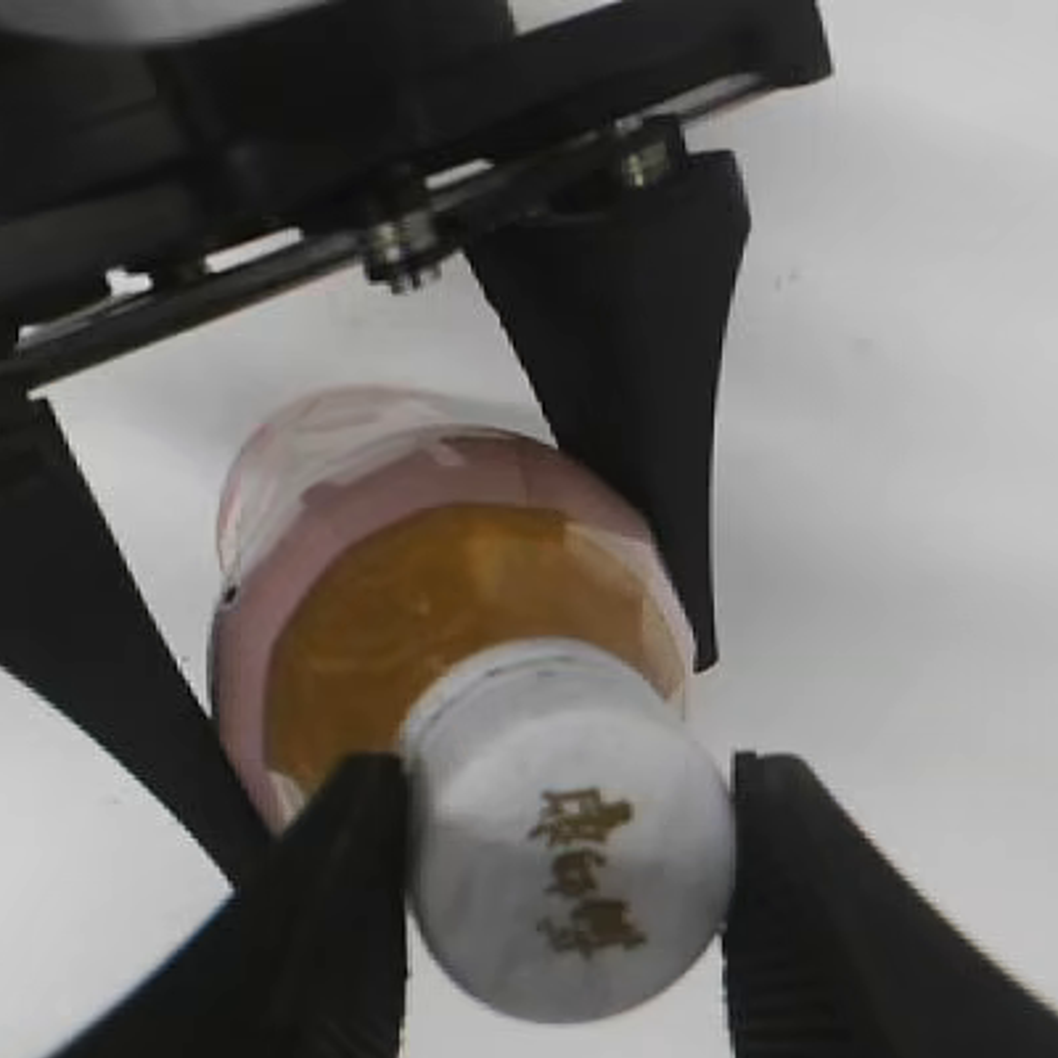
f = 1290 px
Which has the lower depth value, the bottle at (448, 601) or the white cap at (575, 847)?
Closer: the white cap
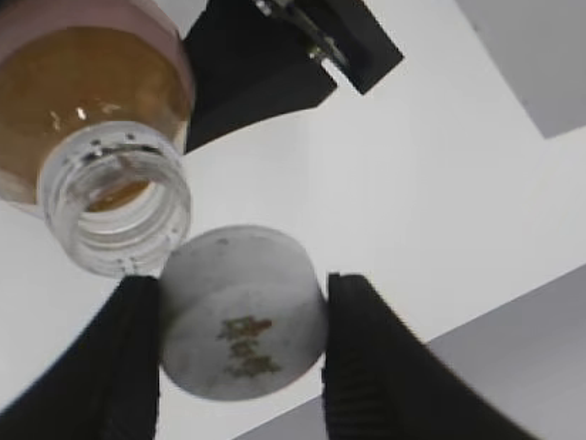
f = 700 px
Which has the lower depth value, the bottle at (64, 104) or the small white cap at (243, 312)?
Closer: the small white cap
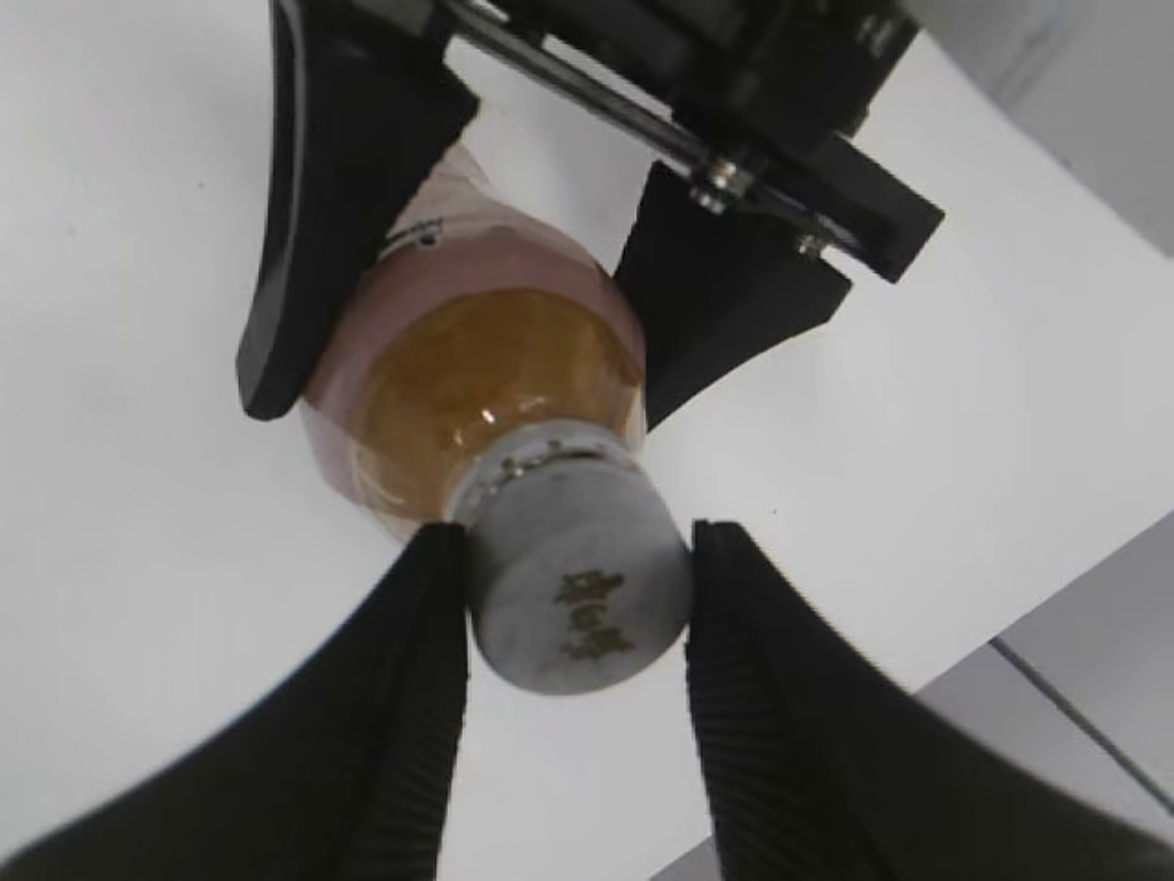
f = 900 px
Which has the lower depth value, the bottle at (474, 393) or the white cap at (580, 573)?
Closer: the white cap
